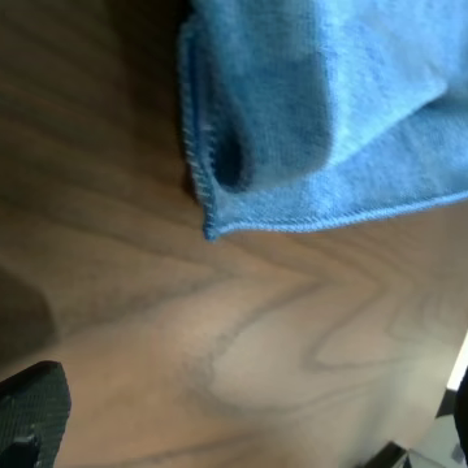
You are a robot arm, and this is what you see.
(1) Q: how far are the fingertips from the blue cloth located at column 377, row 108?
Options: 17.5 centimeters | 28.6 centimeters | 6.5 centimeters | 10.7 centimeters
Solution: 10.7 centimeters
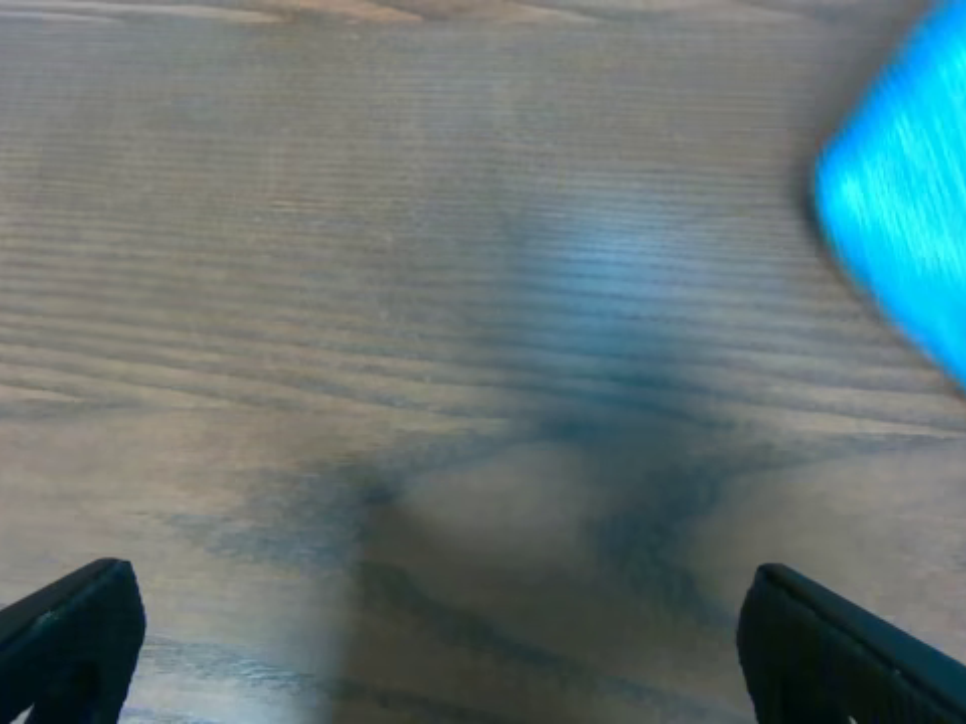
(2) Q: how far are the fingertips from the blue cloth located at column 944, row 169?
Options: 13.1 centimeters | 19.5 centimeters | 8.8 centimeters
Solution: 19.5 centimeters
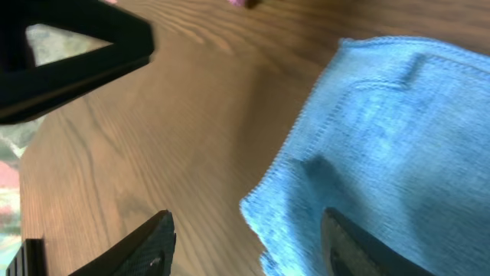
(3) Q: how far are the fingertips from the blue cloth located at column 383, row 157?
Options: 11.4 centimeters | 8.1 centimeters
Solution: 8.1 centimeters
